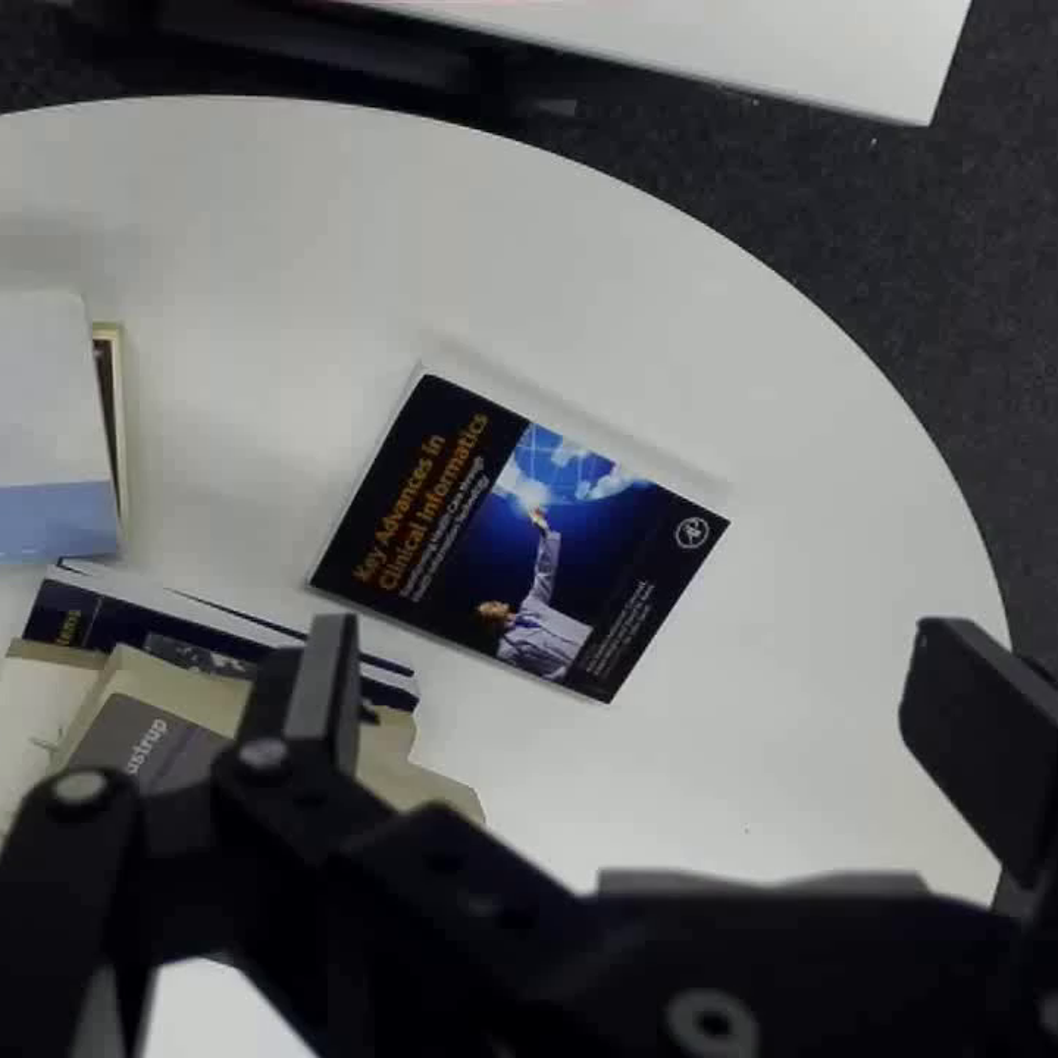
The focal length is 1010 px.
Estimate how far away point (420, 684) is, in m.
0.673
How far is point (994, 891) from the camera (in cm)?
84.0
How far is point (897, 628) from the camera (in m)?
0.721
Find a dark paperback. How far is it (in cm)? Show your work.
Pixel: (513, 545)
Endpoints: (475, 649), (571, 436)
Size in pixels = sqrt((571 - 475)^2 + (649 - 436)^2) = 234 px
True size: about 15.3 cm
Depth = focal length * true size / size in pixels = 1010 * 15.3 / 234 = 66.0 cm
